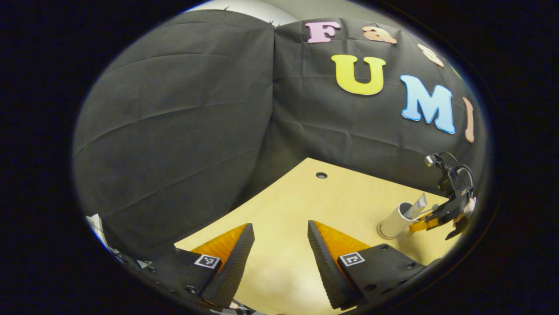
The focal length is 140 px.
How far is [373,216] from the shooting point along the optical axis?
404mm

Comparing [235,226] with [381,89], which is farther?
[381,89]

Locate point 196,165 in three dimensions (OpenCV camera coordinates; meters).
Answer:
(-0.506, 0.034, 0.745)

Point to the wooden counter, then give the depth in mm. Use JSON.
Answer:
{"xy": [301, 205], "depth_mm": 493}

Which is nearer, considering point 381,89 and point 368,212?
point 368,212

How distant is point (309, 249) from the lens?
0.307 metres

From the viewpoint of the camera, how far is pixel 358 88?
693 mm

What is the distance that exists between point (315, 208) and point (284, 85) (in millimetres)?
1050

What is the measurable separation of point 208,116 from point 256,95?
0.434 m

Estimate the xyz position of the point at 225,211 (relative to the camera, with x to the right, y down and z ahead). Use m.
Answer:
(-0.448, 0.477, 1.037)

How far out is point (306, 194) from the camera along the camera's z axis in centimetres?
55.6

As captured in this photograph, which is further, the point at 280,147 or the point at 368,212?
the point at 280,147

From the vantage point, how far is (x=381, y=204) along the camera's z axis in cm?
46.0

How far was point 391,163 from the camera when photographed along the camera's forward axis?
0.677m

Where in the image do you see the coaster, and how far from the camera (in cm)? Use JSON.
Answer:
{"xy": [381, 234], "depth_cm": 31.2}

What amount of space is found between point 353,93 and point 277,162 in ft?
2.973

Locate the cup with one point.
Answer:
(395, 220)

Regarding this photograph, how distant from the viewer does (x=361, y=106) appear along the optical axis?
72.5 cm

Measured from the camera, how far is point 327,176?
701mm

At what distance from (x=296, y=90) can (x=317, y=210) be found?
3.145 feet
